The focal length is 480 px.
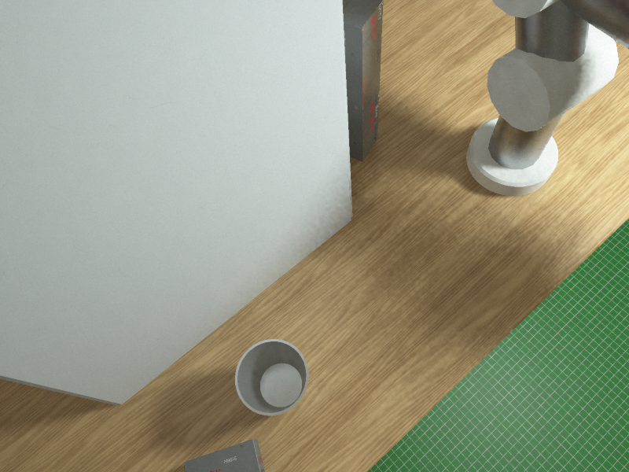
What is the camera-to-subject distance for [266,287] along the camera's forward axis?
2.319 ft

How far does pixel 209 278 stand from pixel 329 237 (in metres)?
0.221

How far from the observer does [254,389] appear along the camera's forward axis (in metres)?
0.624

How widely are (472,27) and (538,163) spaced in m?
0.324

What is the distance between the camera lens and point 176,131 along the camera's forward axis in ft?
1.217

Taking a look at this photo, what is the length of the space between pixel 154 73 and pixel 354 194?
47.4cm

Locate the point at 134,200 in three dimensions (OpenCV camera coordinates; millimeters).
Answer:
(-146, -29, 394)

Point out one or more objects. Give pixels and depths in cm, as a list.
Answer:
- cup (271, 377): 65.0 cm

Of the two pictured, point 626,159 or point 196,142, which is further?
point 626,159

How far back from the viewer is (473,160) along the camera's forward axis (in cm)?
73.0

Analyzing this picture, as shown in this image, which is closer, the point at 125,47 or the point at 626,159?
the point at 125,47

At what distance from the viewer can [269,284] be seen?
705 mm

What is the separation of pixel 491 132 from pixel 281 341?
0.451m

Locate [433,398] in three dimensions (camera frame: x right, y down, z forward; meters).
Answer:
(0.154, 0.209, 0.624)

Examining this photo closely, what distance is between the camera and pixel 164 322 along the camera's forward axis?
1.881ft

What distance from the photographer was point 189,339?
655mm

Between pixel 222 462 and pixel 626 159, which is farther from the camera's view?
pixel 626 159

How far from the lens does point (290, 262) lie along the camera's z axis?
700 millimetres
